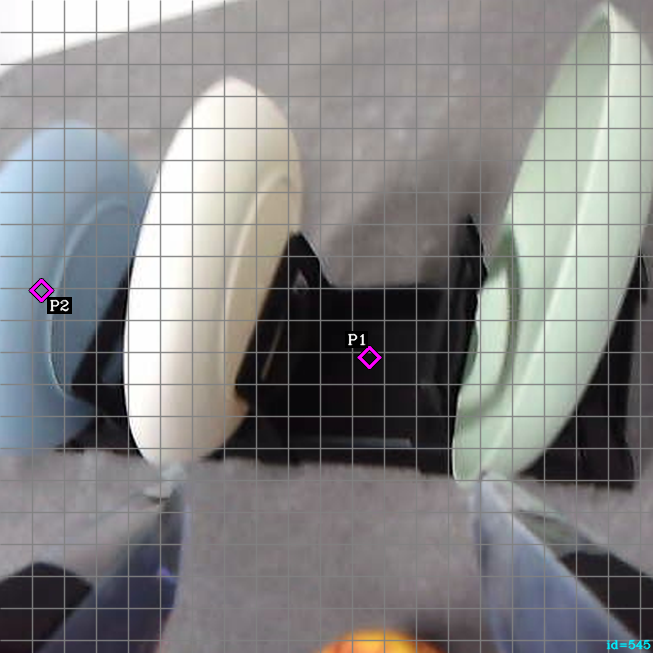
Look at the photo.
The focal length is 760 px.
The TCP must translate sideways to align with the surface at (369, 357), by 23 millimeters to the right.
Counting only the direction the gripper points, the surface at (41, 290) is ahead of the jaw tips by 257 millimeters.
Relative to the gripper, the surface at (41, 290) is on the left.
